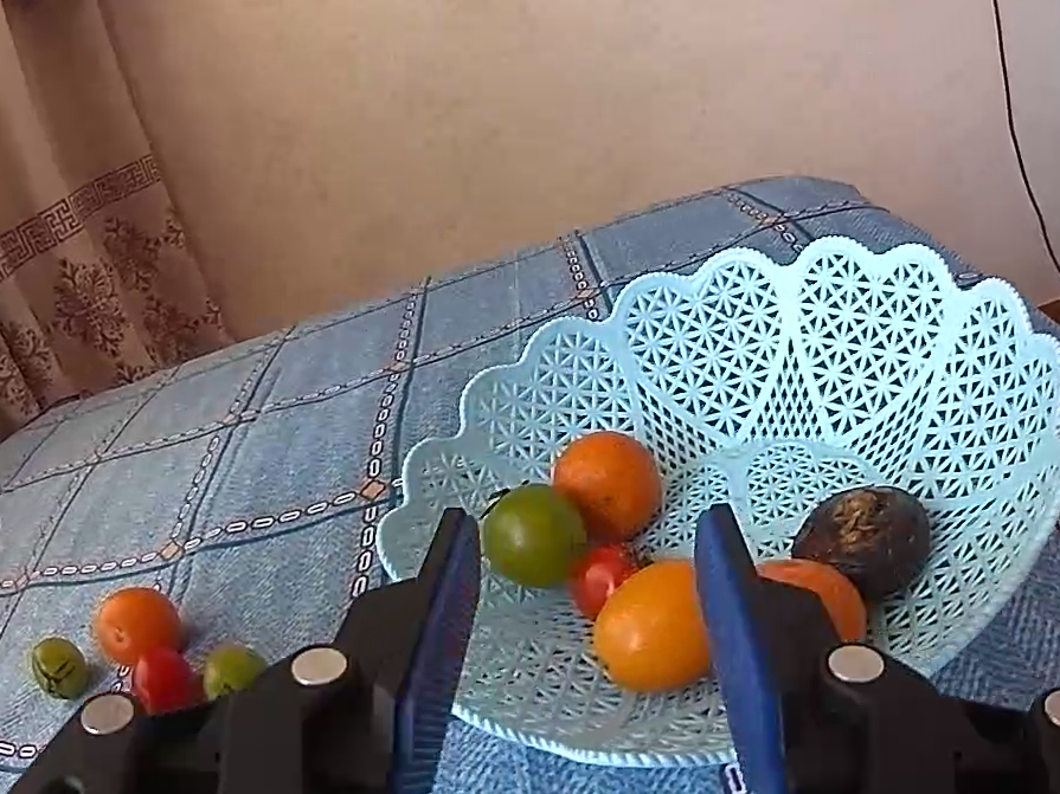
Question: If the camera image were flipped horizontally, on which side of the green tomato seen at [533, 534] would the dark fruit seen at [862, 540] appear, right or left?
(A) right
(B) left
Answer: B

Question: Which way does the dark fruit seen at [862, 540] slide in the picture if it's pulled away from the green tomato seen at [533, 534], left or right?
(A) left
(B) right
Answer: B

